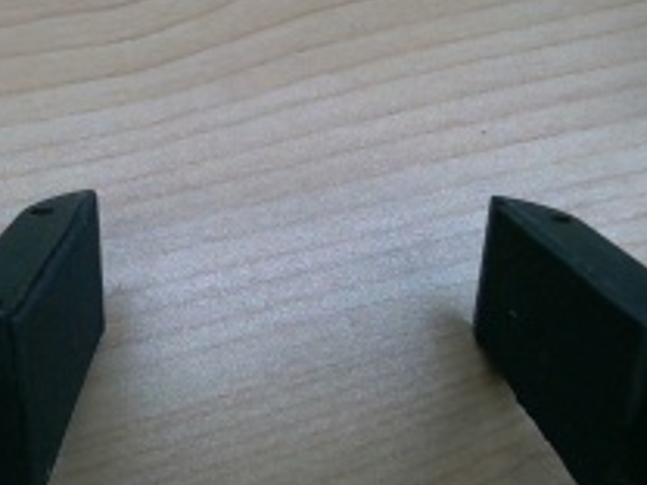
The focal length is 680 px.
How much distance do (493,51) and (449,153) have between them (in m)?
0.028

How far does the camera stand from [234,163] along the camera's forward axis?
0.403 feet

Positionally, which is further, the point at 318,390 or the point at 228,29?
the point at 228,29

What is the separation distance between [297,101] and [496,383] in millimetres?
62

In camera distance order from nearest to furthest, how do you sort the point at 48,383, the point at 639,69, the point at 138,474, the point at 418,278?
the point at 48,383, the point at 138,474, the point at 418,278, the point at 639,69

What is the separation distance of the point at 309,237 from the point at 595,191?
54mm

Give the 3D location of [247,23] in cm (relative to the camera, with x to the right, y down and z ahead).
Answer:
(-1.6, -4.6, 13.8)

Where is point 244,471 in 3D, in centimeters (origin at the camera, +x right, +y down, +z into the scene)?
(-1.2, 3.3, 10.0)

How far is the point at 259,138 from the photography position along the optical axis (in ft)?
0.413

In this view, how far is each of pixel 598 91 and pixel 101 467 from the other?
116 millimetres

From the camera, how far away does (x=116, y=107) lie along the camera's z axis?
0.125 m

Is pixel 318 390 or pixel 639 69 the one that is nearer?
pixel 318 390

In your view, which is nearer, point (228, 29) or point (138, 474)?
point (138, 474)

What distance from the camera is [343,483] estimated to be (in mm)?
102

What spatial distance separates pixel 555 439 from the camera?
84 millimetres

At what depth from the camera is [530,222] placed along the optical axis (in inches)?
3.50

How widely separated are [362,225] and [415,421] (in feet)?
0.111

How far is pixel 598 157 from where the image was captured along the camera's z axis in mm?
134

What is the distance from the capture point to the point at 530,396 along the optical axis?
0.289ft

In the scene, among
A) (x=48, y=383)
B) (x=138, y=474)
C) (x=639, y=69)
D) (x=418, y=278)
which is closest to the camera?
(x=48, y=383)

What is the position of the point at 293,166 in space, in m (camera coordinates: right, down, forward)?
(-0.006, -0.014, 0.124)

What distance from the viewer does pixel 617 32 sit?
0.150 meters
